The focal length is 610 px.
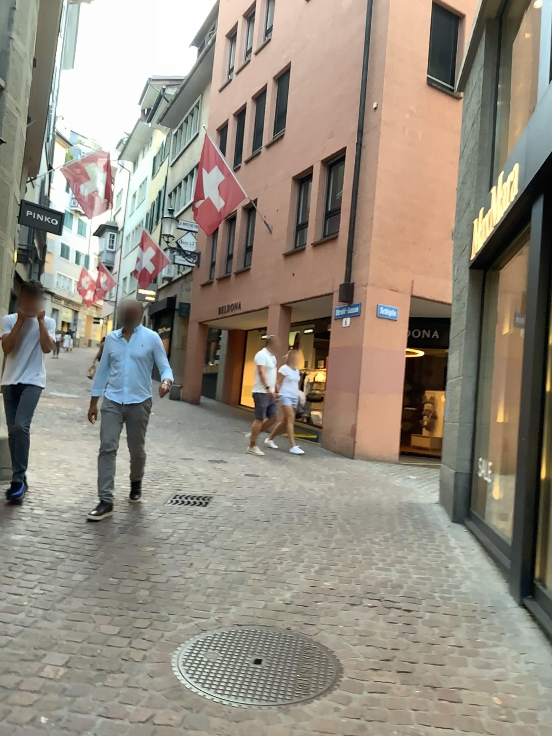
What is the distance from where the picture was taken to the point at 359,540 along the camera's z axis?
4.73m

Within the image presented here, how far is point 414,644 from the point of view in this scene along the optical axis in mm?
2922

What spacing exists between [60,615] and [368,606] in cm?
160

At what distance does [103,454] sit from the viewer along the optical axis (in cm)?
472

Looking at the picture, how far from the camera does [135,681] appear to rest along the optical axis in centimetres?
243

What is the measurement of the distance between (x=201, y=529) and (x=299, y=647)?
1974 mm

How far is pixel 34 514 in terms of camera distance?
15.1 ft

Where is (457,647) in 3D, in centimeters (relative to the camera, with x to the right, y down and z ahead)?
(86, 136, 291)

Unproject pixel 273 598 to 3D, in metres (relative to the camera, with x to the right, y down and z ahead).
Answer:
(-0.01, 1.32, 3.40)

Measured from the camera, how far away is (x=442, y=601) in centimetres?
350

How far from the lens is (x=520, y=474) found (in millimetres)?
3463

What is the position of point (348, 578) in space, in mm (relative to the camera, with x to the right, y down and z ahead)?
(455, 1359, 3826)

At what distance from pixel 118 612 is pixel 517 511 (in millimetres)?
2265

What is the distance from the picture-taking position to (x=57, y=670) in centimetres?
247

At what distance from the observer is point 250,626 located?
9.84ft
